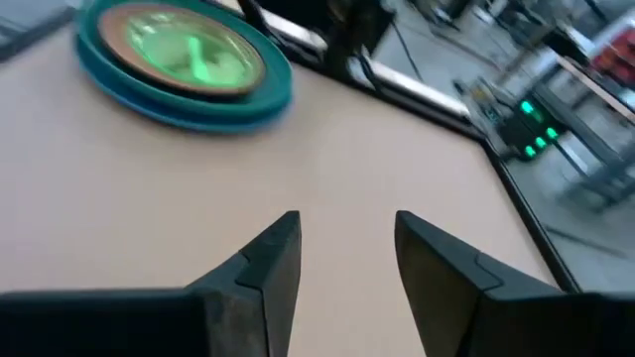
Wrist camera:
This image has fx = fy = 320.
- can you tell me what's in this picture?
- a dark two-fingered gripper is held over a pale tabletop with a stack of round, plate-like items on it, and there's blurry equipment with lights in the background.
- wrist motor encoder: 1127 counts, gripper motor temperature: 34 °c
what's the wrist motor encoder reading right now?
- 1127 counts
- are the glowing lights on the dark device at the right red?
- no, the lights on that device are green.
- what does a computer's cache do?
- it keeps recently or often used data close at hand so the computer can get to it faster.
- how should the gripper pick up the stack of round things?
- come in slowly at the rim, grip it gently and keep it level so the pieces don't slide off.
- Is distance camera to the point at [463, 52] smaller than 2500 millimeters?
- No
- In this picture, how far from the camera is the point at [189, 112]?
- 340 millimeters, roughly.
